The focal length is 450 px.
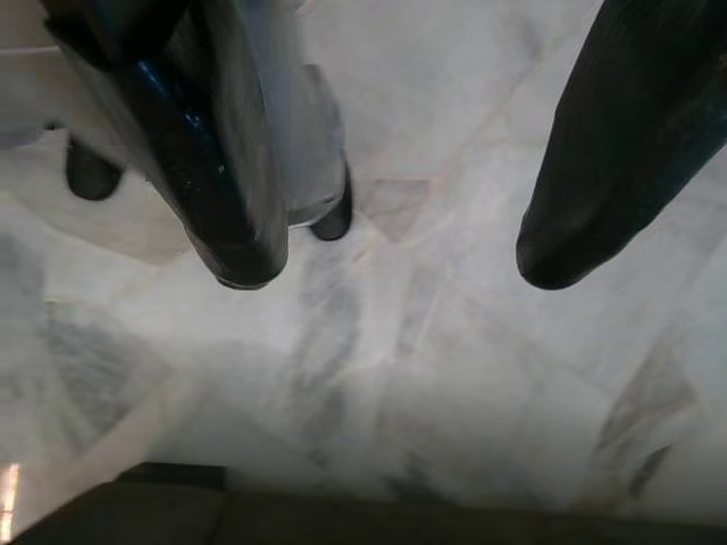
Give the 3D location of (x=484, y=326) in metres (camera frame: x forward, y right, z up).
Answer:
(0.646, 0.168, -0.071)

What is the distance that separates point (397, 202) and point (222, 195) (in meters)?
0.569

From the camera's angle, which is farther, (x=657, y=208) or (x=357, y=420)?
(x=357, y=420)

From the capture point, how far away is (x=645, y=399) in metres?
0.682

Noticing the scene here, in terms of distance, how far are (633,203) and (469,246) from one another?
0.578 metres

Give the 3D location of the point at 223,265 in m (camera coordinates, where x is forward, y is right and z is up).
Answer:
(0.081, -0.026, 0.002)

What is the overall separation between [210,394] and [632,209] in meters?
0.639

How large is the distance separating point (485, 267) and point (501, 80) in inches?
10.23

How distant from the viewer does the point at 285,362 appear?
0.629 metres

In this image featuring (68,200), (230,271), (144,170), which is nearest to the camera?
(144,170)

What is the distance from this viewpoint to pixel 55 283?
0.595 m

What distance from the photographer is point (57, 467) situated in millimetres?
620

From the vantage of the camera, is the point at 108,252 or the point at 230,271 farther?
the point at 108,252

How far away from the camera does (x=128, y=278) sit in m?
0.602

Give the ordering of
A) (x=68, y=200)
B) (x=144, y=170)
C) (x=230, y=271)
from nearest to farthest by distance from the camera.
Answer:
1. (x=144, y=170)
2. (x=230, y=271)
3. (x=68, y=200)

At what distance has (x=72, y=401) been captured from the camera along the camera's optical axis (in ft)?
2.012

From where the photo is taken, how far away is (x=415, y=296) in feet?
2.084

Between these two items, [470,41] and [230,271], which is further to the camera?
[470,41]

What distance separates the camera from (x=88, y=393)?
2.013 feet

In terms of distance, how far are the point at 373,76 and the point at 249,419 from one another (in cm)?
50.3

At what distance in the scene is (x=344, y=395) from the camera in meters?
0.639

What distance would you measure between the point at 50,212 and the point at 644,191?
0.695m

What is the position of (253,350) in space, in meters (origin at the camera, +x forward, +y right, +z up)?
(0.624, -0.158, -0.102)
